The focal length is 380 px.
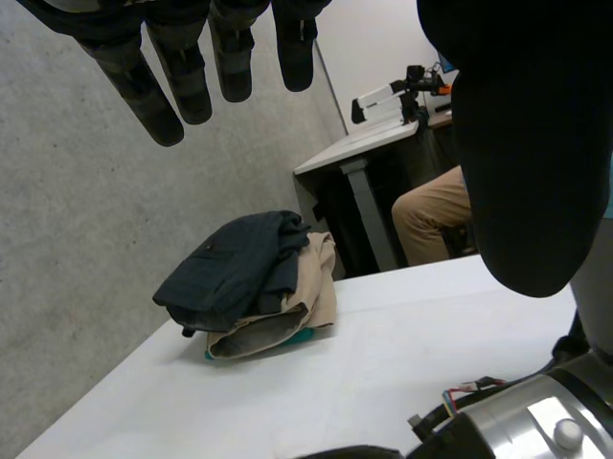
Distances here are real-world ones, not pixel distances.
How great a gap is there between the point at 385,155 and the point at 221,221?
0.942 metres

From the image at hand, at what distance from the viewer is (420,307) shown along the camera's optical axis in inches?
21.85

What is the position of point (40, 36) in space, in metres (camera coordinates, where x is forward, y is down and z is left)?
(0.779, -0.410, 0.557)

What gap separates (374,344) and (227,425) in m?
0.216

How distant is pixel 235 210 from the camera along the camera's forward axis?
4.146 ft

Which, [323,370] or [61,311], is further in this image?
[61,311]

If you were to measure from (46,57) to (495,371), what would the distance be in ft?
3.231

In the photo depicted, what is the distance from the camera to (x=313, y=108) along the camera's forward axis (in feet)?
6.989

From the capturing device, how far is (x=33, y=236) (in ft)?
2.267

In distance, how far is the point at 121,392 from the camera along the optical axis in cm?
64.5

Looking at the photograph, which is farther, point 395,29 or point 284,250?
point 395,29

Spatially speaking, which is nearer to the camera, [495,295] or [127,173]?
[495,295]

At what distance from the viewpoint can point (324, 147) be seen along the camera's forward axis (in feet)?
7.064

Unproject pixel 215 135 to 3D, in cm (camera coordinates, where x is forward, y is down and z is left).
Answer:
(126.1, -32.8, 30.7)

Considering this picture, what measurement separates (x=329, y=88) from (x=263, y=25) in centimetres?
76.6

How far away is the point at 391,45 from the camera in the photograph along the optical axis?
2.221 m

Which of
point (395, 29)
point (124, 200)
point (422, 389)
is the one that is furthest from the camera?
point (395, 29)

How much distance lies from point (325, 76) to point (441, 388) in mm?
2355

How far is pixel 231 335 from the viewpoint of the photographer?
2.020 ft

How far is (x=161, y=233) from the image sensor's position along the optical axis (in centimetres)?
95.9

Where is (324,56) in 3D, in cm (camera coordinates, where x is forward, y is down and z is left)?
(238.1, -112.1, -10.7)

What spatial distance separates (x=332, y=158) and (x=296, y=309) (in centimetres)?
120.4

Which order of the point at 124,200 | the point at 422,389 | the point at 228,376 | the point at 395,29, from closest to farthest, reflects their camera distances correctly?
the point at 422,389, the point at 228,376, the point at 124,200, the point at 395,29
